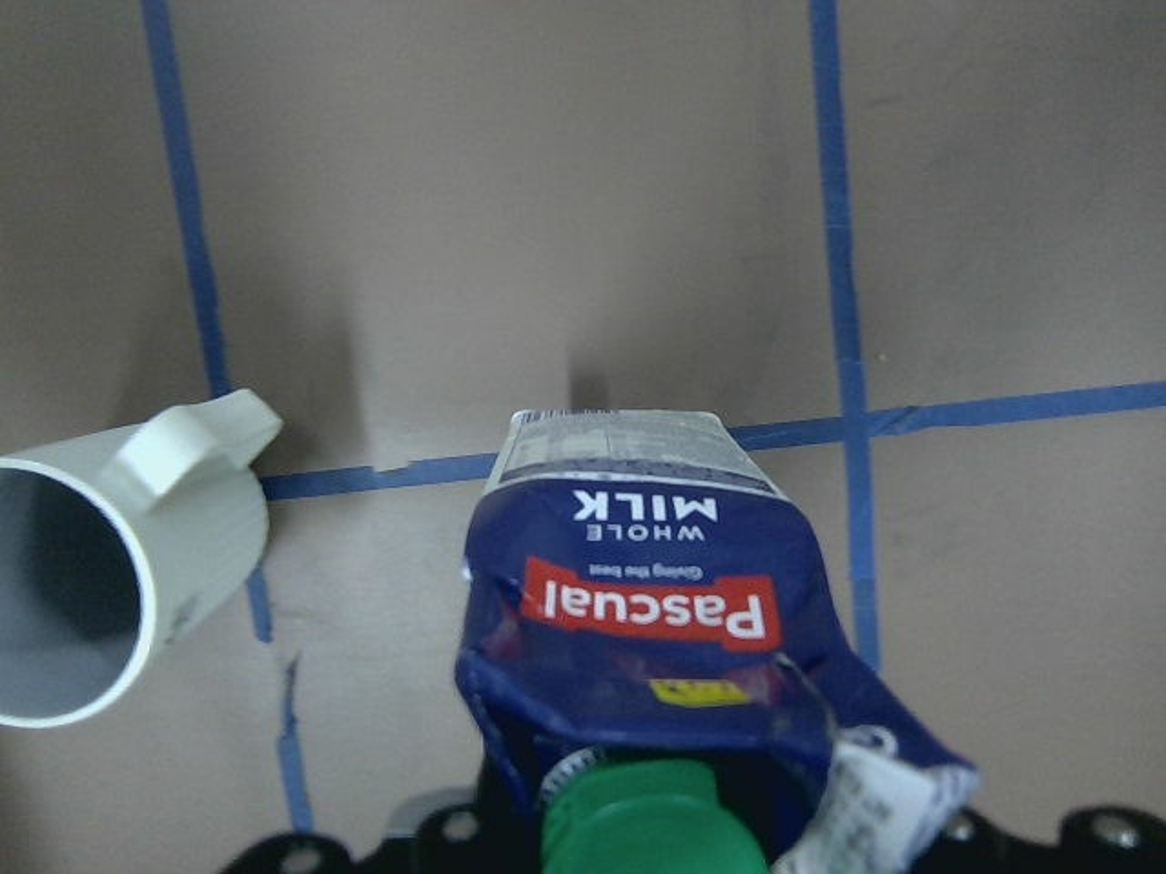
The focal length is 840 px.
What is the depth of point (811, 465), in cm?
33.3
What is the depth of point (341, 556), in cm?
34.2
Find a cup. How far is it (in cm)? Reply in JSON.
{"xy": [132, 527], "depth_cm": 24.8}
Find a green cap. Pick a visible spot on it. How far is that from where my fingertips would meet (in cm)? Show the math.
Where the fingertips would meet: at (650, 747), depth: about 16.0 cm
Green cap: at (629, 818), depth: about 11.0 cm
Forward = object depth - fingertip depth = 11.0 - 16.0 = -5.0 cm
Right of the fingertips: about -0.6 cm
Down from the fingertips: about -0.9 cm
Straight-line distance = sqrt(forward^2 + right^2 + down^2) = sqrt((-5.0)^2 + (-0.6)^2 + (-0.9)^2) = 5.1 cm
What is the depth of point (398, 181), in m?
0.32
